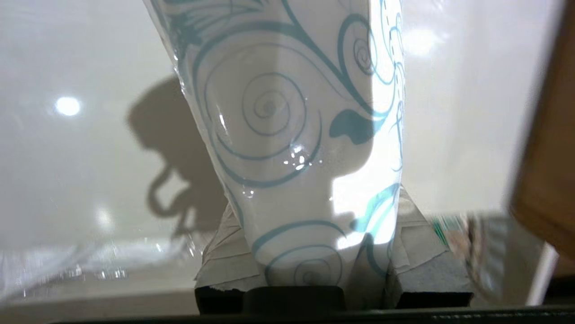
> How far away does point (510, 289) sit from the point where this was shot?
approximately 390 mm
